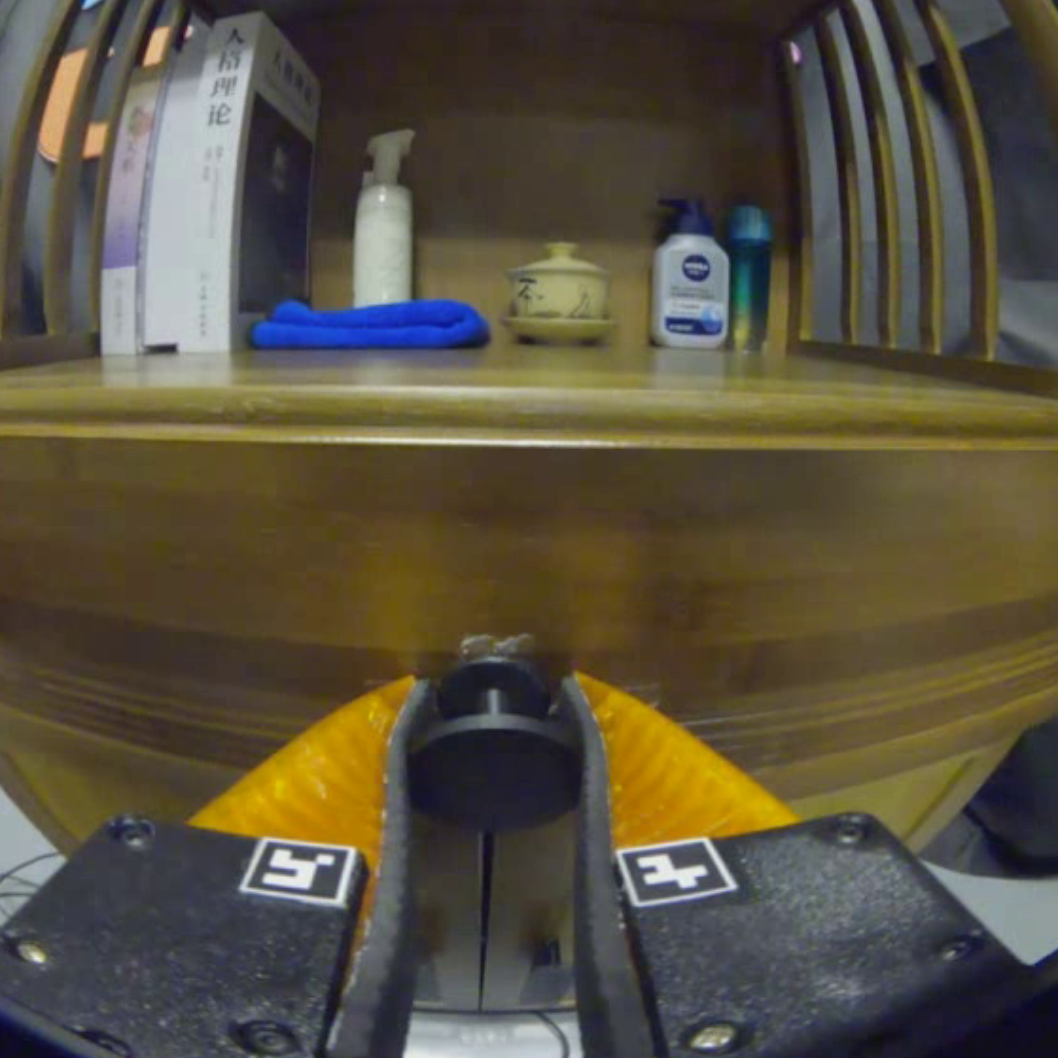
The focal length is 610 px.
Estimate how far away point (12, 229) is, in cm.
23.1
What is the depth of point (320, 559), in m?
0.142
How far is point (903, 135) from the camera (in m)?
0.312
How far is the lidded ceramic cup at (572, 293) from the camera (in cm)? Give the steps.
Physical span: about 7.0 cm
Edge pixels: (511, 290), (608, 296)
Span in pixels = sqrt((608 - 511)^2 + (296 - 290)^2) = 97 px
Depth = focal length * physical span / span in pixels = 610 * 7.0 / 97 = 44.0 cm
